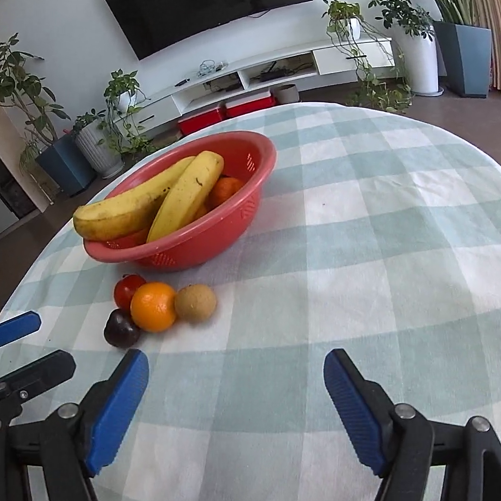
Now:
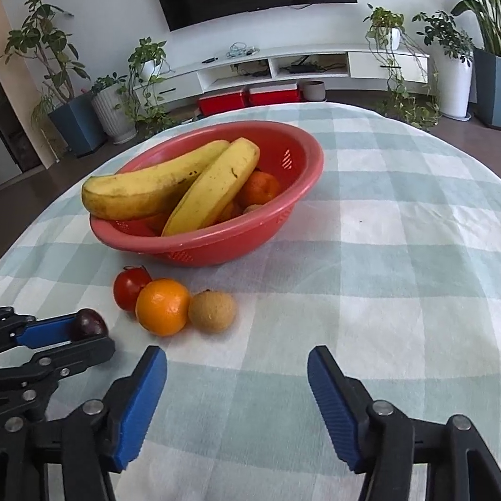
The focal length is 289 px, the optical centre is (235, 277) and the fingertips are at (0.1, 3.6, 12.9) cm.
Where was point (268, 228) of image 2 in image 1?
[235, 224]
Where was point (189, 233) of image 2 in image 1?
[164, 237]
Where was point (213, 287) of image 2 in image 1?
[195, 283]
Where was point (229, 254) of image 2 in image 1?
[205, 253]
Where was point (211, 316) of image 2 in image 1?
[193, 305]
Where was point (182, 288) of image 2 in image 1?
[167, 287]
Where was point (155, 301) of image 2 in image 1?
[145, 301]
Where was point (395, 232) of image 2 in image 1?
[357, 207]
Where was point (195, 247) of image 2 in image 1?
[170, 249]
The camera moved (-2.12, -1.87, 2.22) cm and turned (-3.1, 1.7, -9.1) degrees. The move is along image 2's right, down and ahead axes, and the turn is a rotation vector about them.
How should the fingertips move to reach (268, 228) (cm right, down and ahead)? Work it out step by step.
Same point in image 1: (235, 224)
Lens distortion: small
Without the rotation = (235, 224) rotated by (3.1, -1.7, 9.1) degrees = (236, 208)
Disparity in x = 236 - 268 = -32 px
Pixels from centre = 236 - 235 = 1 px
Depth = (focal length · move right - pixels from centre · move ahead) / disparity = (289 · (-2.12) - 1 · 2.22) / (-32) = (-612.68 - 2.22) / (-32) = -614.9 / (-32) = 19.2 cm
Right of the camera = (x - centre x) · depth / focal length = (268 - 235) · 19.2 / 289 = 2.2 cm
Down from the camera = (y - centre y) · depth / focal length = (228 - 277) · 19.2 / 289 = -3.3 cm
Offset = (right, down, depth) - fingertips = (2.2, -3.3, 19.2) - (0.1, 3.6, 12.9) = (2.1, -6.9, 6.3) cm
Between the fingers? no
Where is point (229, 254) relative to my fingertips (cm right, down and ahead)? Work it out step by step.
Same point in image 1: (205, 253)
Lens distortion: small
Without the rotation = (205, 253) rotated by (3.1, -1.7, 9.1) degrees = (202, 232)
Disparity in x = 202 - 229 = -27 px
Pixels from centre = 202 - 235 = -33 px
Depth = (focal length · move right - pixels from centre · move ahead) / disparity = (289 · (-2.12) - (-33) · 2.22) / (-27) = (-612.68 - (-73.26)) / (-27) = -539.42 / (-27) = 20.0 cm
Right of the camera = (x - centre x) · depth / focal length = (229 - 235) · 20.0 / 289 = -0.4 cm
Down from the camera = (y - centre y) · depth / focal length = (254 - 277) · 20.0 / 289 = -1.6 cm
Offset = (right, down, depth) - fingertips = (-0.4, -1.6, 20.0) - (0.1, 3.6, 12.9) = (-0.5, -5.2, 7.1) cm
Between the fingers? no
